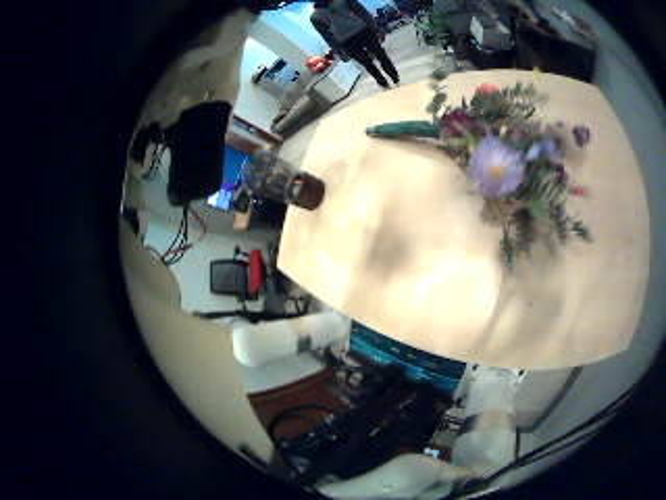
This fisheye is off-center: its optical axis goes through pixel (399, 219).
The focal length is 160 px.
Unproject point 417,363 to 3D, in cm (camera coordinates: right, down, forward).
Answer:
(4.2, 34.2, 28.7)

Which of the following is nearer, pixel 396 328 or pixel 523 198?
pixel 523 198

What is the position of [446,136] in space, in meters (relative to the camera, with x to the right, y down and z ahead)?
(0.072, -0.129, 0.217)

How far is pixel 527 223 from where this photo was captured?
22.4cm

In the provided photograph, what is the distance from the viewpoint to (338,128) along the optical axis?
570mm

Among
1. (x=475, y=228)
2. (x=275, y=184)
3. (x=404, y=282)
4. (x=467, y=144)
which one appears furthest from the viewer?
(x=275, y=184)

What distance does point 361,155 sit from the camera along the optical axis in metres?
0.454

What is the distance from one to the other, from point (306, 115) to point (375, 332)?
3.641 meters

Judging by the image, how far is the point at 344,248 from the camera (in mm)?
398

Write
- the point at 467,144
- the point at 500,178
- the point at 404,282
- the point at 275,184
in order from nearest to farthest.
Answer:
the point at 500,178 < the point at 467,144 < the point at 404,282 < the point at 275,184

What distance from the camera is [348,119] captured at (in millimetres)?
551

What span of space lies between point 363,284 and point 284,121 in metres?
3.874

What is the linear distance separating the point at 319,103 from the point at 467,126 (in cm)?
314.1

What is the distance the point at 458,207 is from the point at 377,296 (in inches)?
10.09

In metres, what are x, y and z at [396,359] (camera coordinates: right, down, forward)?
(-0.009, 0.358, 0.317)

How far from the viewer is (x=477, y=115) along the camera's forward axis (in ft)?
0.557

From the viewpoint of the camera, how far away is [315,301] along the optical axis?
4.700ft

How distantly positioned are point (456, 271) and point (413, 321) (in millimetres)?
134

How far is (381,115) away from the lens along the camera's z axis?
0.460m

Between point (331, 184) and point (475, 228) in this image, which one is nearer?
point (475, 228)

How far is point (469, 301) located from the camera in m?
0.242

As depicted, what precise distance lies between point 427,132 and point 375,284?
35.3cm
